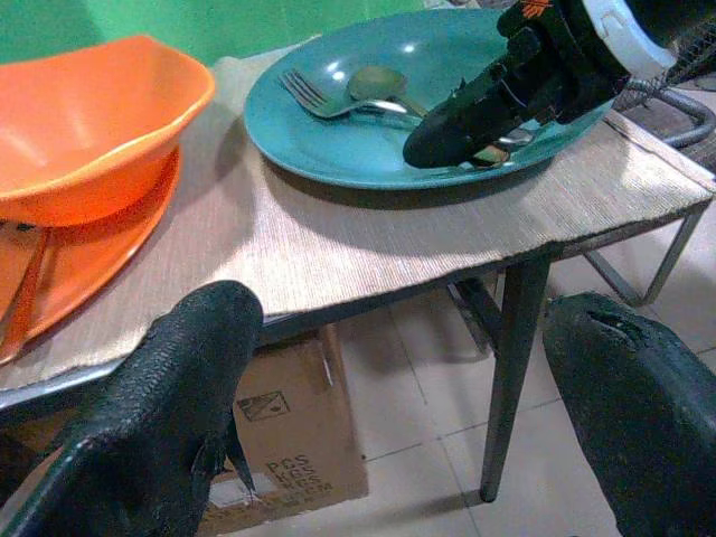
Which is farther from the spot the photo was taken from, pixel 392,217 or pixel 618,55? pixel 392,217
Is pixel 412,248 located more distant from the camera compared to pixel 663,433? yes
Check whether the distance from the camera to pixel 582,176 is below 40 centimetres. yes
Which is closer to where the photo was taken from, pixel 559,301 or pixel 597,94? pixel 559,301
